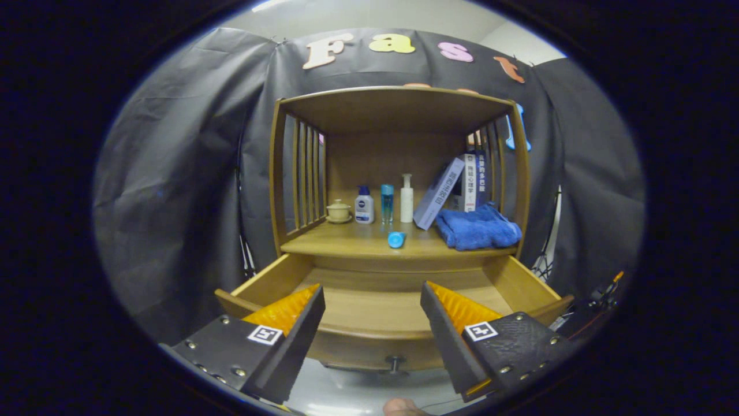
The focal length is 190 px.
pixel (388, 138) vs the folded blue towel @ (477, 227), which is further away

My answer is pixel (388, 138).

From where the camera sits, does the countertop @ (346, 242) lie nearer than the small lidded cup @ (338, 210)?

yep

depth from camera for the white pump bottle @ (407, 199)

The depth is 0.623m.

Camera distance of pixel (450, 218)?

It's 0.412m away.

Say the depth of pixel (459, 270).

Roughly 0.476m from the viewpoint.

